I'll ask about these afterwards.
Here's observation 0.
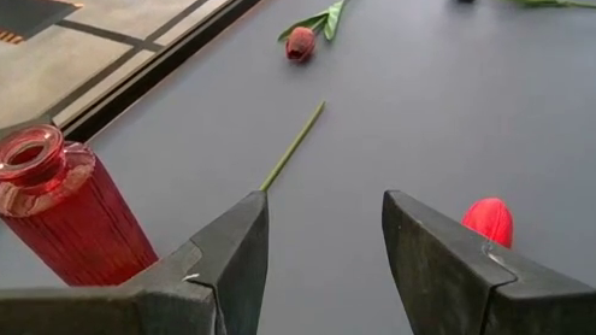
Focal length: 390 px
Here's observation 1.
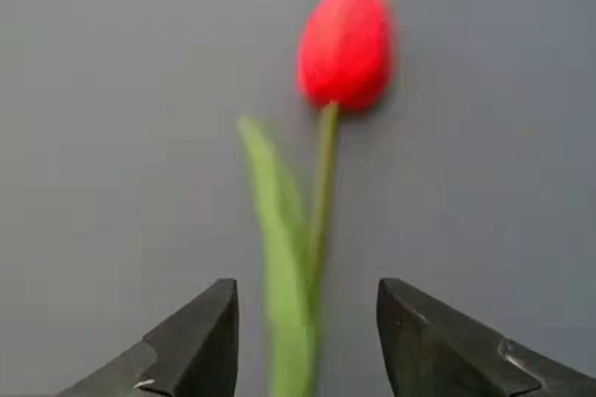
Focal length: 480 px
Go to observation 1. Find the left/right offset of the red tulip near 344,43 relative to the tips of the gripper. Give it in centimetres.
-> right by 1.6 cm
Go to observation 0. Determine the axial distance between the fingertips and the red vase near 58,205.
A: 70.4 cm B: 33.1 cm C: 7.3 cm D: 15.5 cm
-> C
